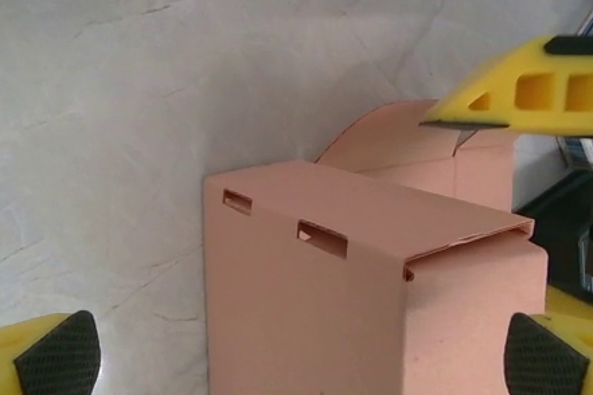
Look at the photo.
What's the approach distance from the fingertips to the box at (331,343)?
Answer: Around 2.2 centimeters.
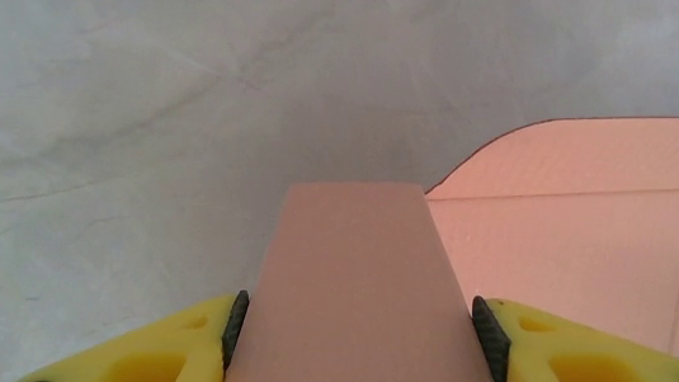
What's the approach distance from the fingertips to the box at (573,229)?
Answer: Around 7.0 centimeters.
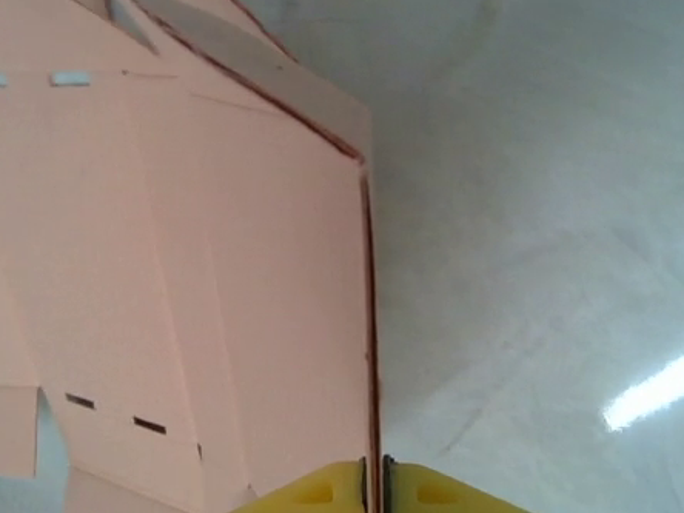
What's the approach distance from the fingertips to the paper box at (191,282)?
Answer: Around 11.8 centimeters.
